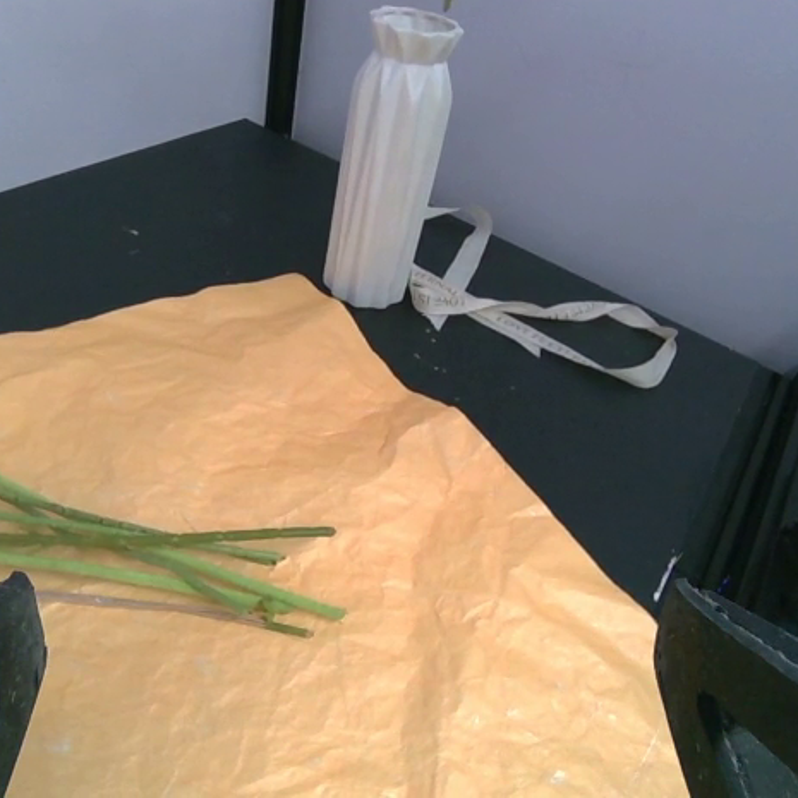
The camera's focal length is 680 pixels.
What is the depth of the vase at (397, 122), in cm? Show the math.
Physical size ≈ 24.2 cm
Opposite edges: (366, 306), (416, 11)
Apparent size = sqrt((416 - 366)^2 + (306 - 11)^2) = 299 px
Distance = focal length * physical size / apparent size = 680 * 24.2 / 299 = 55.0 cm
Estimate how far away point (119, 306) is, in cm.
57.8
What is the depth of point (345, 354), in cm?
56.5
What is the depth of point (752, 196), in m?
0.660
